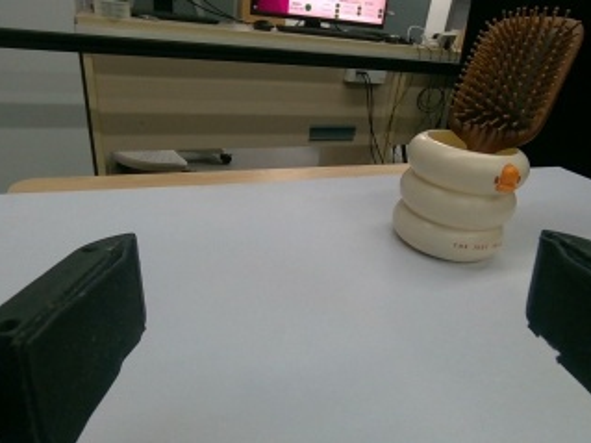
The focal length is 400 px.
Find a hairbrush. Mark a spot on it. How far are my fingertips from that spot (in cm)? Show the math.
Where the fingertips would meet: pixel (327, 249), depth ≈ 11.4 cm
Hairbrush: pixel (523, 54), depth ≈ 34.4 cm
Forward = object depth − fingertip depth = 34.4 − 11.4 = 23.0 cm
Right of the fingertips ≈ 18.9 cm
Down from the fingertips ≈ -15.2 cm
Total distance = √(forward² + right² + down²) = √(23.0² + 18.9² + (-15.2)²) = 33.4 cm
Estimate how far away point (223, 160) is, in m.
2.220
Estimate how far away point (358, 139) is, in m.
1.724
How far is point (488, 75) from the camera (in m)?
0.353
